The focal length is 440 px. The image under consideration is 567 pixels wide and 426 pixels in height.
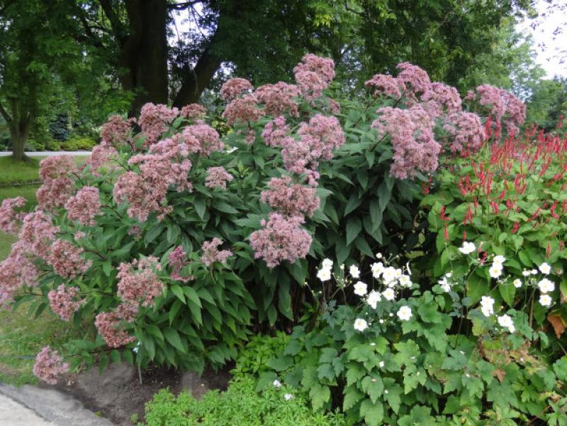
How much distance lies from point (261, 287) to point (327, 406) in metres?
0.89

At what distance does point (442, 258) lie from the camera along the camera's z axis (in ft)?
9.49

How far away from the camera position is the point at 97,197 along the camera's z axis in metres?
2.69

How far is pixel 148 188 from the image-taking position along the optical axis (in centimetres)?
253

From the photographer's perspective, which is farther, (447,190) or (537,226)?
(447,190)

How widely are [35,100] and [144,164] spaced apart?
36.3ft

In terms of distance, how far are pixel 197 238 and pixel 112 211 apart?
82cm

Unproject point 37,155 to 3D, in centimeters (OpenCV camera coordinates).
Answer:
(-1173, -272, 2123)

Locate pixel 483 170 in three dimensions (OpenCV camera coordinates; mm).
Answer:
(1470, -310, 3264)

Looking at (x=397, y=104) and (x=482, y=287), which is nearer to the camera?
(x=482, y=287)

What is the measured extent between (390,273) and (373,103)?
69.7 inches

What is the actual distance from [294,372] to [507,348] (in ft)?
4.36

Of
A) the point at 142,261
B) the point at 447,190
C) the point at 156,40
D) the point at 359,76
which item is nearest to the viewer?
the point at 142,261

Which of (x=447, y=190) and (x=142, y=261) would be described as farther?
(x=447, y=190)

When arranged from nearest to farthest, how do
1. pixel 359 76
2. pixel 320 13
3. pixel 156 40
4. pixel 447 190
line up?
pixel 447 190 < pixel 320 13 < pixel 156 40 < pixel 359 76

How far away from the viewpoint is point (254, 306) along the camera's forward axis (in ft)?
10.2

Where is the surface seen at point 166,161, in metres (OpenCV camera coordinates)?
(-0.68, -0.30, 2.57)

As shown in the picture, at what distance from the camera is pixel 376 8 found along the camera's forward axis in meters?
9.51

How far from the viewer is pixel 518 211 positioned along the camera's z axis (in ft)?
9.52

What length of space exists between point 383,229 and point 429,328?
86 cm

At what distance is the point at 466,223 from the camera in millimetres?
2883

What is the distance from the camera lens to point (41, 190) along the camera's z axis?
9.91ft

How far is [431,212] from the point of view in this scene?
3.10 meters
